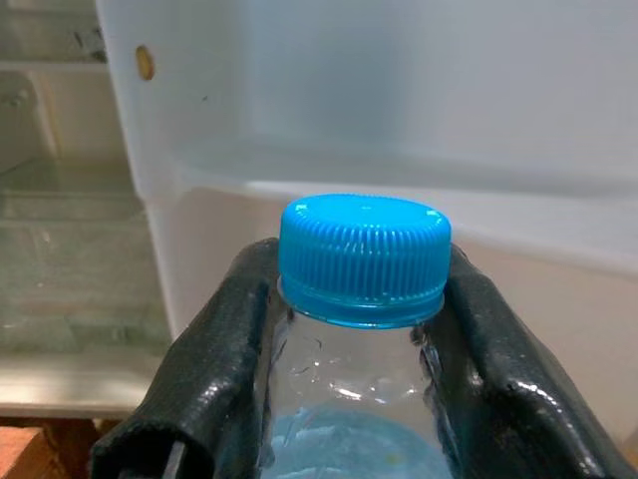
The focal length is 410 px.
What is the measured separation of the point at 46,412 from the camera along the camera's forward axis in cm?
51.3

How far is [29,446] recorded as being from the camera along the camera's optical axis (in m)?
0.519

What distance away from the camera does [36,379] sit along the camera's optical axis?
0.538m

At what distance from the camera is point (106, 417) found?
51.1 cm

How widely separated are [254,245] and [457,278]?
0.139 ft

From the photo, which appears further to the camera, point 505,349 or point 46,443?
point 46,443

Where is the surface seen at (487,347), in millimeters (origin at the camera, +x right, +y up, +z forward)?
(25, -17, 60)

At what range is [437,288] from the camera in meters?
0.068

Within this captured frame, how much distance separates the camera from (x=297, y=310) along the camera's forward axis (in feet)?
0.229

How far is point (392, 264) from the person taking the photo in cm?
6.3

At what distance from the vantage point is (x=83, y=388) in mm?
525

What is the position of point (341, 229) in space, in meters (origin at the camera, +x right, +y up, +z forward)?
(0.003, 0.001, 0.063)

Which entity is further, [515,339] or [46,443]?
[46,443]

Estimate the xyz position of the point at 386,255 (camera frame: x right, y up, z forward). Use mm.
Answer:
(10, -3, 62)

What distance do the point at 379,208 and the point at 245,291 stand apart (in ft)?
0.091

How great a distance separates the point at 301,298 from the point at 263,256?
16 millimetres

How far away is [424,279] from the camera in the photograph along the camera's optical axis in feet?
0.215

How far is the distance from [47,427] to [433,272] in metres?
0.664

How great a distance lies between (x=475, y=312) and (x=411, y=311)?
0.42 inches
